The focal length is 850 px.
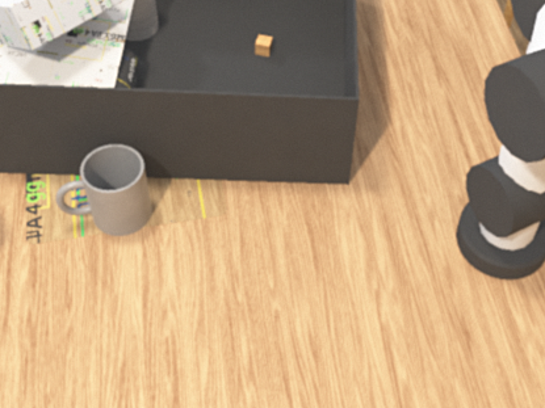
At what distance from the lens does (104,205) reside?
1.07 meters

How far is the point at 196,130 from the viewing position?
1.09 m

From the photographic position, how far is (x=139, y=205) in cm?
109.0

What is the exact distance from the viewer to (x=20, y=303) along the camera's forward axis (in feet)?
3.48

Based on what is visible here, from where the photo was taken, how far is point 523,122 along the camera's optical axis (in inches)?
28.76

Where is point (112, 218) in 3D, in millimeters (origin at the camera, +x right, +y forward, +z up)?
(-198, 1087, -17)

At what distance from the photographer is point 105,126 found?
3.588 feet

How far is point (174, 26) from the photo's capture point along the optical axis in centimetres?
135.1

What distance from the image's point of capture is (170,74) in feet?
4.23

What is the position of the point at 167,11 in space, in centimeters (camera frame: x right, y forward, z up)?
(-16.7, 137.3, 30.9)
